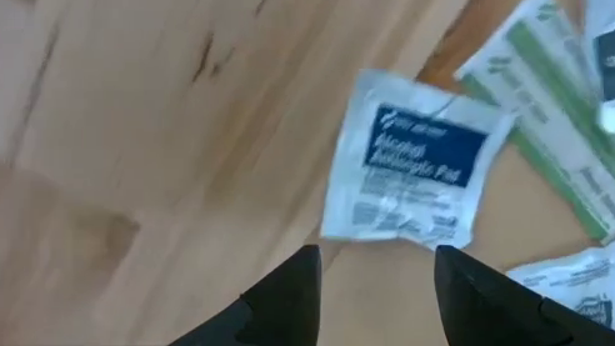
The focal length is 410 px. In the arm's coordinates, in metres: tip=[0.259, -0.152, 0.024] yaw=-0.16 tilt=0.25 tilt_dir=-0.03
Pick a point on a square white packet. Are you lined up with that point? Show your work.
Square white packet: at (408, 175)
Going straight down, the gripper lands at: (365, 242)
Error right in the picture ≈ 0.013 m
Error up in the picture ≈ 0.021 m
Picture right, in the arm's axes = (cos(yaw), sin(yaw)) = (cos(-0.16), sin(-0.16)) = (0.987, -0.159)
Picture up, in the arm's axes = (-sin(yaw), cos(yaw)) = (0.159, 0.987)
Move = error right × picture right + error up × picture up = 0.013 × (0.987, -0.159) + 0.021 × (0.159, 0.987) = (0.016, 0.019) m
Target = tip + move = (0.259, -0.152) + (0.016, 0.019) = (0.275, -0.133) m
Length of the move = √(0.016² + 0.019²) = 0.025 m
Lined up (within 0.02 m)? 0.025 ≥ 0.02, so no
